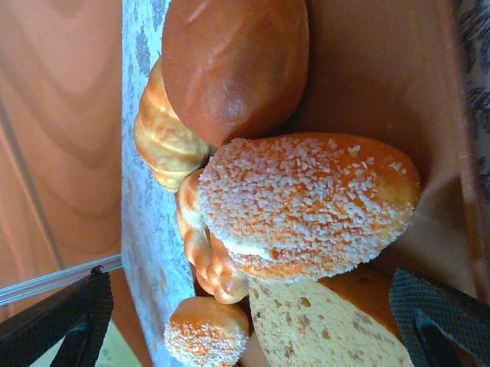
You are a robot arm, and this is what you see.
**Which piece, left or right, would the dark round bun located at <233, 61> land in if the picture were sliced top to bottom at a point between the bread slice located at <337, 321> and the dark round bun located at <233, 61>?
(A) left
(B) right**
A

**Viewing this photo on a small screen that starts at the top and scrolls down, which of the bread slice located at <337, 321> or the sugared roll located at <306, 202> comes into view first?
(A) the bread slice
(B) the sugared roll**
B

**To place a cup beside the dark round bun located at <233, 61> on the side away from the bread slice located at <337, 321>, should it go right or left of the dark round bun located at <233, 61> in the image?
(A) left
(B) right**
A

